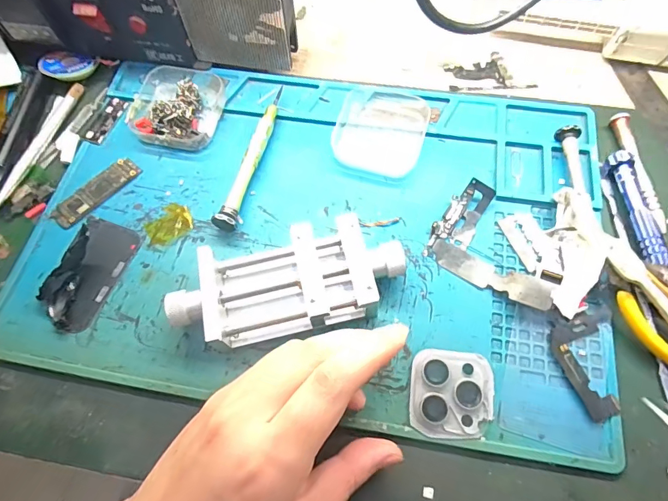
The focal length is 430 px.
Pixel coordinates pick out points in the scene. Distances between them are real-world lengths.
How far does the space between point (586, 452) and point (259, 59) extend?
0.349m

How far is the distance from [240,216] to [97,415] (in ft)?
0.474

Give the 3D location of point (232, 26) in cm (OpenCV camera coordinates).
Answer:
(-7.5, -16.7, 32.0)

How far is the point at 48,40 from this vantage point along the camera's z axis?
346mm

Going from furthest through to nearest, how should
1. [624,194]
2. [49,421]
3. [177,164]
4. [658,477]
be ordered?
1. [177,164]
2. [624,194]
3. [49,421]
4. [658,477]

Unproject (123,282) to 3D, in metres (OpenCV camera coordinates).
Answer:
(-0.137, 0.021, 0.282)

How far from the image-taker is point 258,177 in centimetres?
30.6

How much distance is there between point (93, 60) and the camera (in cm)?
35.5

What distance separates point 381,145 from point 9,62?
0.308 meters

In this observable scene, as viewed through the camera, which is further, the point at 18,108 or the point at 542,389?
the point at 18,108

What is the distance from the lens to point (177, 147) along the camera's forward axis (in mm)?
321

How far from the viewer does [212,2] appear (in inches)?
11.96

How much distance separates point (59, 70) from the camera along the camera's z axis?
1.132ft

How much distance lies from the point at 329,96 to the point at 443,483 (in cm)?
27.5

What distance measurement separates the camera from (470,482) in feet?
0.730

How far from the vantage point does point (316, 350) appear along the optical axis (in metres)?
0.197

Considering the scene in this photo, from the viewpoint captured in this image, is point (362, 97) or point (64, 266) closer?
point (64, 266)

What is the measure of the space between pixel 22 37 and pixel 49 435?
304 mm

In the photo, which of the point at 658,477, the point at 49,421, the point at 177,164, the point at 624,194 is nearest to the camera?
the point at 658,477

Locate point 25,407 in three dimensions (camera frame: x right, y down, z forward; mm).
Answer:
(-180, 92, 255)

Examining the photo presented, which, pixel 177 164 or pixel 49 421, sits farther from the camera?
pixel 177 164

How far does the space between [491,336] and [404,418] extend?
2.81 inches

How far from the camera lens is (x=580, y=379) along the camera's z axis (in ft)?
0.778
